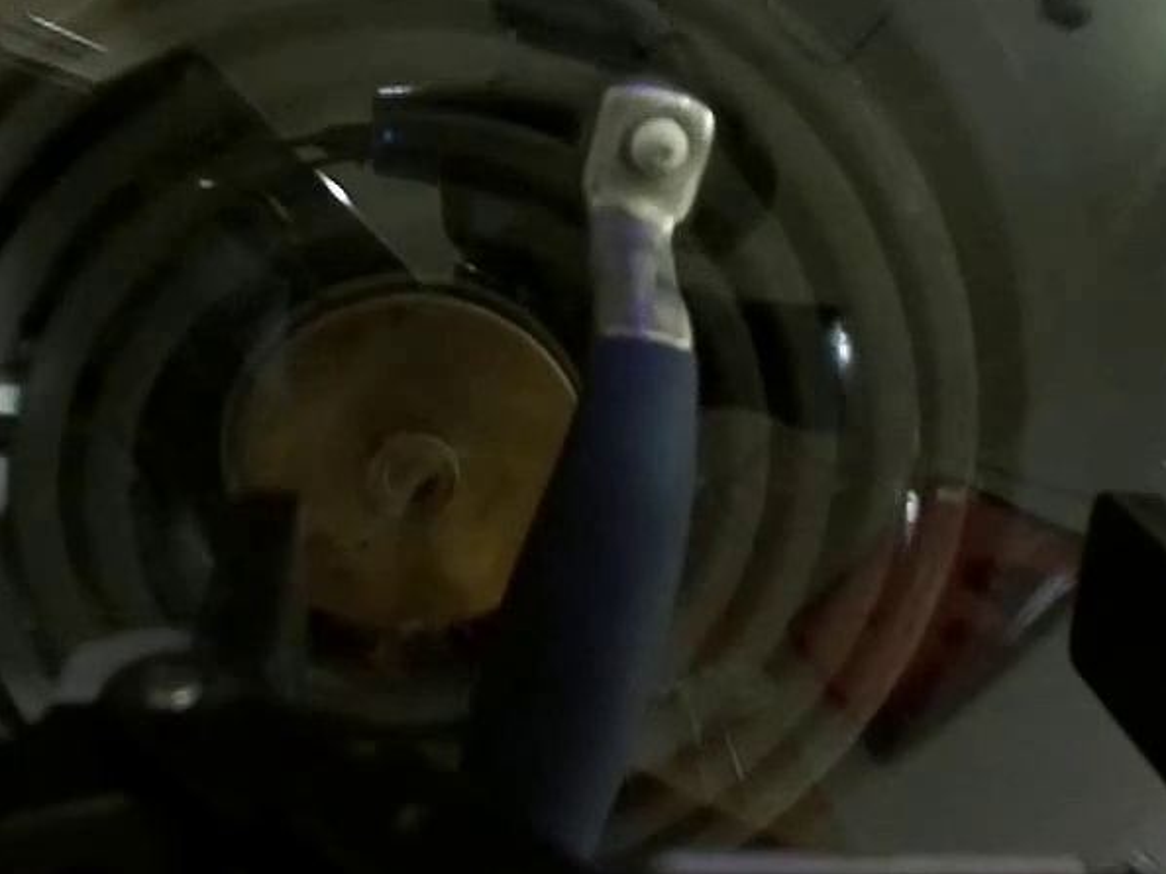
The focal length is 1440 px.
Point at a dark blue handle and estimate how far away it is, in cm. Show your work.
Pixel: (576, 660)
Edges: (518, 564), (673, 616)
Size in the image = sqrt((673 - 518)^2 + (616 - 564)^2) = 163 px
True size ≈ 1.8 cm
Distance from the camera = focal length * true size / size in the image = 1440 * 1.8 / 163 = 15.9 cm
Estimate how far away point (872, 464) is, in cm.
24.9
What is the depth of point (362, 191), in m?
0.23
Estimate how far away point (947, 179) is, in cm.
23.4
